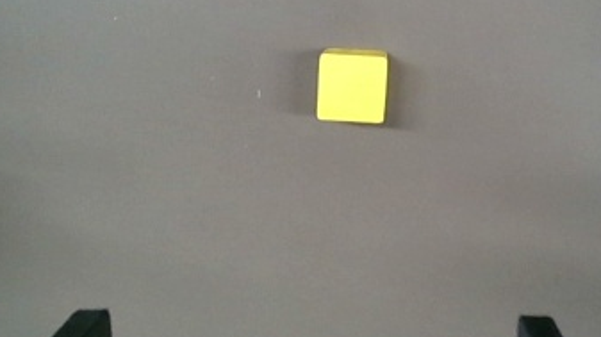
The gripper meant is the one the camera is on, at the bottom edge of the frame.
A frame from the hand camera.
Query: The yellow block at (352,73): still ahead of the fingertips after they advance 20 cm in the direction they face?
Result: Yes
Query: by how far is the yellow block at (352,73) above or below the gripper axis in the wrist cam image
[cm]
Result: Looks like 2.5 cm up.
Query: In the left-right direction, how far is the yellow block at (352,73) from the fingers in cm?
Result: My estimate is 0.4 cm right.
